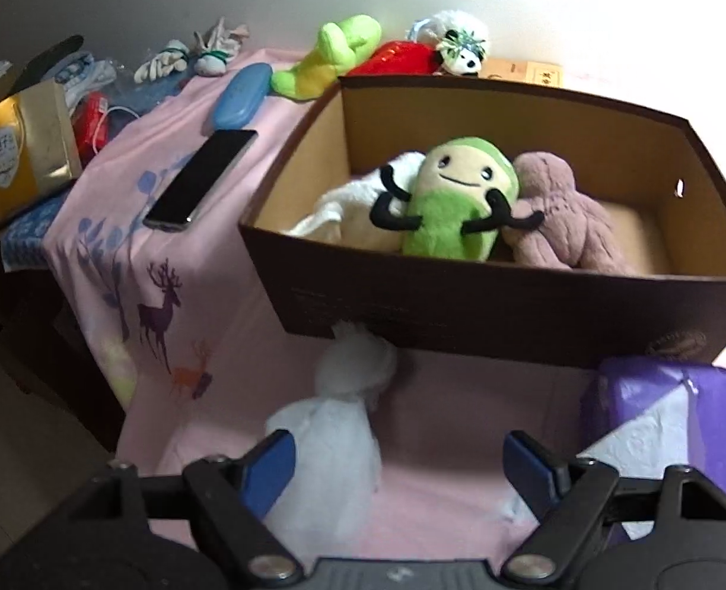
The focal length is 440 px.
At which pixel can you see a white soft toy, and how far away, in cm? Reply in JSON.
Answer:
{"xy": [347, 214], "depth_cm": 32.7}

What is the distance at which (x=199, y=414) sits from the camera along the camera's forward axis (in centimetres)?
30.3

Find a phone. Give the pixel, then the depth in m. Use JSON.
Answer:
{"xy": [200, 179], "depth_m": 0.493}

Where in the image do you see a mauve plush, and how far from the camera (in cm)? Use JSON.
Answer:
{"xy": [561, 221], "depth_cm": 31.3}

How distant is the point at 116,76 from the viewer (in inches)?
27.85

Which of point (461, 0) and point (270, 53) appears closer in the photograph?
point (461, 0)

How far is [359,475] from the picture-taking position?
223mm

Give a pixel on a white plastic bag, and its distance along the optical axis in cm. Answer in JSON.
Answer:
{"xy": [336, 470], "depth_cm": 22.0}

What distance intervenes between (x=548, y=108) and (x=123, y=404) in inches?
22.16

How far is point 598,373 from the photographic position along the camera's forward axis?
0.743 ft

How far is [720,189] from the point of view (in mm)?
240

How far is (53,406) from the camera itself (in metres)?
1.229

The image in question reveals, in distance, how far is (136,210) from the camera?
1.665ft

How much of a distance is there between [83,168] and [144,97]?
0.168 meters

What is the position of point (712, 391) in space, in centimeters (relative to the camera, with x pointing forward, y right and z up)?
(18.5, 19.4, -5.0)

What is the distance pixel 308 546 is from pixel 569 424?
7.04 inches

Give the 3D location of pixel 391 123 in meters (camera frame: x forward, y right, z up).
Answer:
(0.392, 0.024, 0.161)

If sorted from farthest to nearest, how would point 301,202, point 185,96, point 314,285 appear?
1. point 185,96
2. point 301,202
3. point 314,285

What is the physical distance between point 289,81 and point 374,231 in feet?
1.268

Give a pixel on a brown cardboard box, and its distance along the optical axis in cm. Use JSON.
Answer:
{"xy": [508, 316], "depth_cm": 24.0}

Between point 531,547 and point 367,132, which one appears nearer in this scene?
point 531,547

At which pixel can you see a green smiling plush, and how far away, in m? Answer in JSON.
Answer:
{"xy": [452, 203], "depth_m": 0.293}

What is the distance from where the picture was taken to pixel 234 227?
1.444 ft
